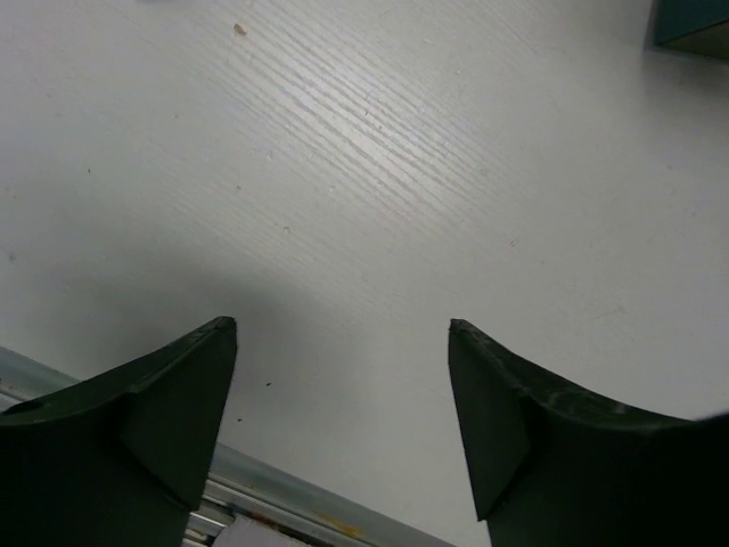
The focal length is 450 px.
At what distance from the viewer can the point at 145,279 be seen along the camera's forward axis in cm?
24.3

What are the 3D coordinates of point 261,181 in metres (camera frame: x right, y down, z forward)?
(-0.052, -0.053, 0.245)

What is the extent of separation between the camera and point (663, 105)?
11.30 inches

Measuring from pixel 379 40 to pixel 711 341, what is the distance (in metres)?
0.327

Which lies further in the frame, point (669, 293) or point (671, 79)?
point (669, 293)

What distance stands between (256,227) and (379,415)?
0.143 meters

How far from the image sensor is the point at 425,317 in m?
0.282

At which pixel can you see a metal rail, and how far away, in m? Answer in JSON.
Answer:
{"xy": [285, 490], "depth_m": 0.289}

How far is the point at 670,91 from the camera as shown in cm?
28.6

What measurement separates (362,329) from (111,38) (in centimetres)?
20.3

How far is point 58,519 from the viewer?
66 millimetres

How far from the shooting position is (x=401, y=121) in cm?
25.4

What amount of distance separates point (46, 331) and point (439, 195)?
23.2 cm

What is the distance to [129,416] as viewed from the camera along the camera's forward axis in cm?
8.1

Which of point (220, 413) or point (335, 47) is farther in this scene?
point (335, 47)

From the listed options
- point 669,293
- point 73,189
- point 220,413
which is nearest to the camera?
point 220,413

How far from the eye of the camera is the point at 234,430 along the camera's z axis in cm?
27.2

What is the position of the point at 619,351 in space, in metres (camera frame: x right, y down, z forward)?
(0.190, 0.053, 0.320)
